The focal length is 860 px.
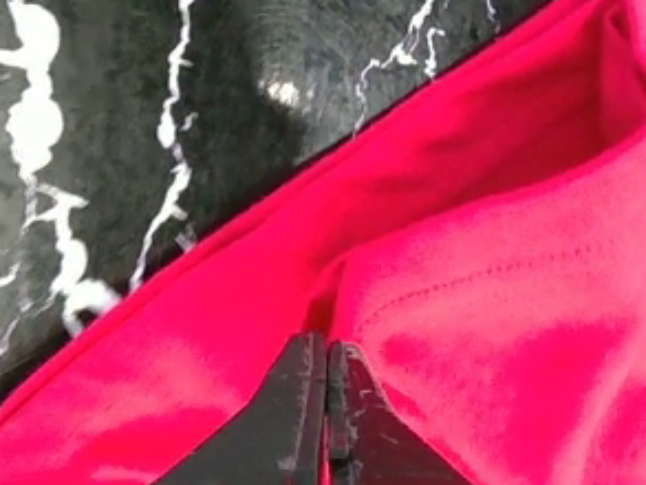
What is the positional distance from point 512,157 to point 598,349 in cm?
4.0

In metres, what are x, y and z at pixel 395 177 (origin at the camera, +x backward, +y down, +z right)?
(-0.164, -0.012, 0.014)

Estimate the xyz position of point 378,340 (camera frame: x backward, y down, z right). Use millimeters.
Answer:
(-152, 17, 10)

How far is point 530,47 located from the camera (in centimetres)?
16.0

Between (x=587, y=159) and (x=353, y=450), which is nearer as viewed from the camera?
(x=353, y=450)

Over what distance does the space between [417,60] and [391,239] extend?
0.122ft

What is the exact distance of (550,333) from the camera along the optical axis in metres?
0.16

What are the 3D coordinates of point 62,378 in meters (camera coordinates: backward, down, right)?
(-0.160, 0.025, -0.048)

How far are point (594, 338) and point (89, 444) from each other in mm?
97

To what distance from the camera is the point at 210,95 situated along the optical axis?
158mm

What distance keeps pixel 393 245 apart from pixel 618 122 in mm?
49

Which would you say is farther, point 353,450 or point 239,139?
point 239,139

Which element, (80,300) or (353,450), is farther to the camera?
(80,300)

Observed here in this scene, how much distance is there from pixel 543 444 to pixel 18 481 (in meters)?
0.10

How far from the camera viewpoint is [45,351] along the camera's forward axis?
166 millimetres

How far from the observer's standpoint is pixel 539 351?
6.32 inches

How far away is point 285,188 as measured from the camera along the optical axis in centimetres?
16.4

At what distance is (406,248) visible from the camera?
0.483ft

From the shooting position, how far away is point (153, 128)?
0.16 m

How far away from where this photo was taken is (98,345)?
0.524ft
